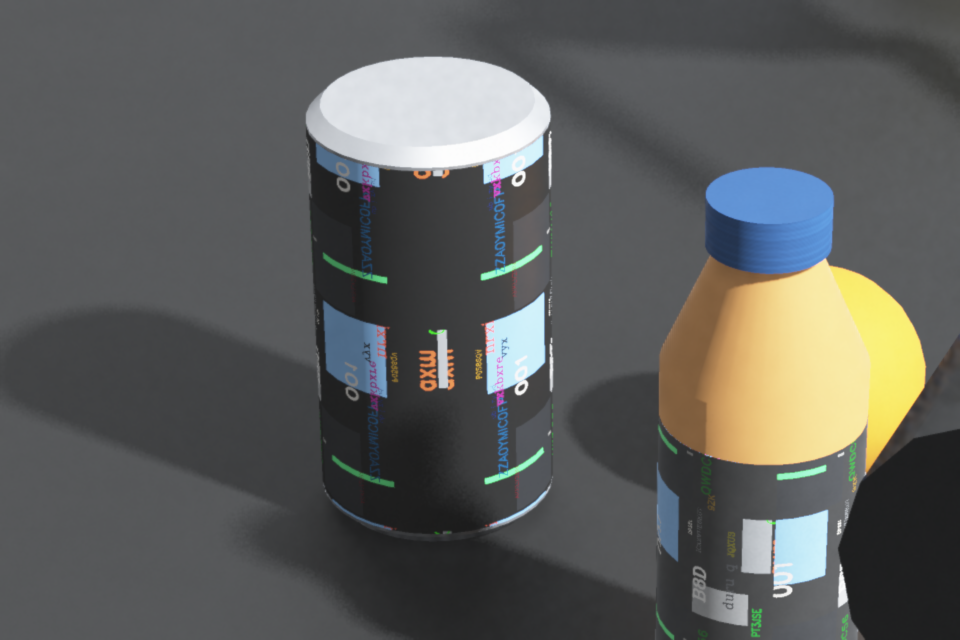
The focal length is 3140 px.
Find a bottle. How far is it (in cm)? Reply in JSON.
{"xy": [760, 423], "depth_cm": 74.1}
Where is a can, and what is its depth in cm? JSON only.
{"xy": [432, 295], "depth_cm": 83.7}
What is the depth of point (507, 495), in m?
0.875
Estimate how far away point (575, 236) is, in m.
1.042
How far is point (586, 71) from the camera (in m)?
1.159
